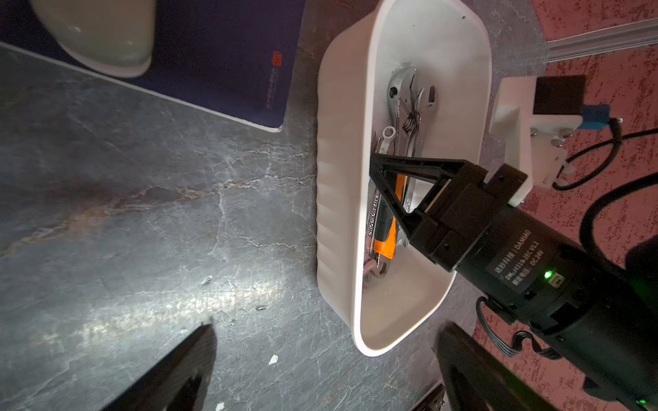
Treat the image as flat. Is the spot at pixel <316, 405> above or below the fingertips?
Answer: In the image, the spot at pixel <316, 405> is below the fingertips.
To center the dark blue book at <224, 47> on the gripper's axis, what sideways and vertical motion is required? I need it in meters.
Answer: Move 0.055 m left and 0.102 m up.
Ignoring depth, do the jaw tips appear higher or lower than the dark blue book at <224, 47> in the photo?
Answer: In the photo, the jaw tips appear lower than the dark blue book at <224, 47>.
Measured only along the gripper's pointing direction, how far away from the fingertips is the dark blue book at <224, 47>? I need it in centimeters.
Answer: About 8.5 cm along the axis.
